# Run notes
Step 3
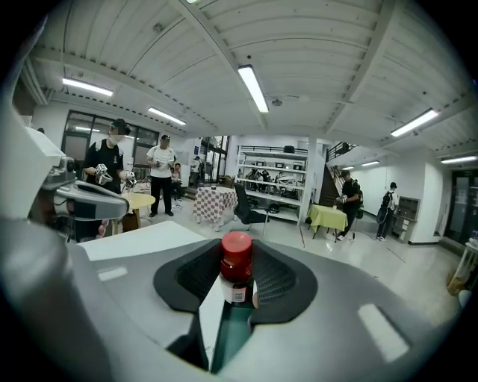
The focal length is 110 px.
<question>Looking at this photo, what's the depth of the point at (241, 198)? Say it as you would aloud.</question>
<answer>one hundred eighty-five centimetres</answer>
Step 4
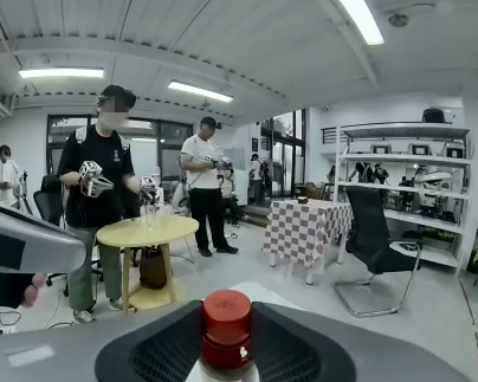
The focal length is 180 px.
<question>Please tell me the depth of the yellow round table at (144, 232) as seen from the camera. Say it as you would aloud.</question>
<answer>eighty-five centimetres</answer>
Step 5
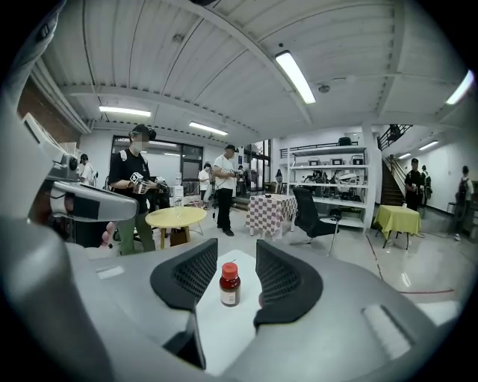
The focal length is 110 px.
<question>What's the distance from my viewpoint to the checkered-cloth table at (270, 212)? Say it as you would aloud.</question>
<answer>one hundred seventy-four centimetres</answer>
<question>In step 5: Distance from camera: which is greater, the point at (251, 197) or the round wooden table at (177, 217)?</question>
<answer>the point at (251, 197)</answer>
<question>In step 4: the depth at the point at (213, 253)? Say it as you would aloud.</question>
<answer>two hundred thirty-one centimetres</answer>
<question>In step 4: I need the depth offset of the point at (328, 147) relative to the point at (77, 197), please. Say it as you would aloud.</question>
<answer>five hundred sixty-four centimetres</answer>
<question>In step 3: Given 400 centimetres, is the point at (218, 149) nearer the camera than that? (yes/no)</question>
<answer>no</answer>
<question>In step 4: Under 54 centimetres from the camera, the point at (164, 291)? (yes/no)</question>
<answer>no</answer>
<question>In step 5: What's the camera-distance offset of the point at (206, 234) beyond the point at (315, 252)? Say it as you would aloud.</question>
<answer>seventy centimetres</answer>
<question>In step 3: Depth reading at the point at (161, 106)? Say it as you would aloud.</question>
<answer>two hundred fifty-four centimetres</answer>
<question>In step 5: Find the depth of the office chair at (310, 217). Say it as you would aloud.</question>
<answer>one hundred twenty-eight centimetres</answer>
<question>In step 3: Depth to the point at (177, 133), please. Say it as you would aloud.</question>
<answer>four hundred forty-nine centimetres</answer>
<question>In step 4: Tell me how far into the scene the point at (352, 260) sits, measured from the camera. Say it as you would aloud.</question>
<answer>two hundred six centimetres</answer>
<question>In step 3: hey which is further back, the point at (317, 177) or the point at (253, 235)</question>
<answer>the point at (317, 177)</answer>
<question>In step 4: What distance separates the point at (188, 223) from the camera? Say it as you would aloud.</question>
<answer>one hundred eight centimetres</answer>
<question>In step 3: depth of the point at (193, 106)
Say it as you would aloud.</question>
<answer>two hundred sixty-nine centimetres</answer>
